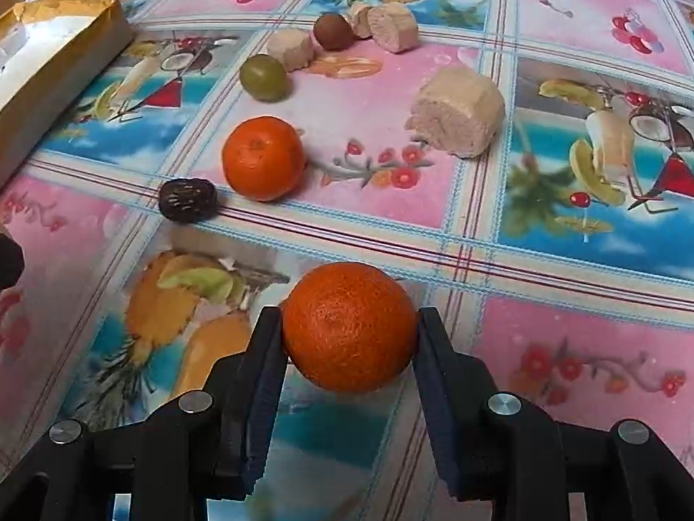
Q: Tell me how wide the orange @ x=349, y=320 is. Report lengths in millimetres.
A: 34 millimetres
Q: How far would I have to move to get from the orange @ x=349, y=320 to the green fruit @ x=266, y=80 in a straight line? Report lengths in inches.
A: 6.1 inches
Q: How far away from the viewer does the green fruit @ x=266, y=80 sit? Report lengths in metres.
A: 0.218 metres
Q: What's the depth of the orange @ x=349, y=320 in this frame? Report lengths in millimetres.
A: 101 millimetres
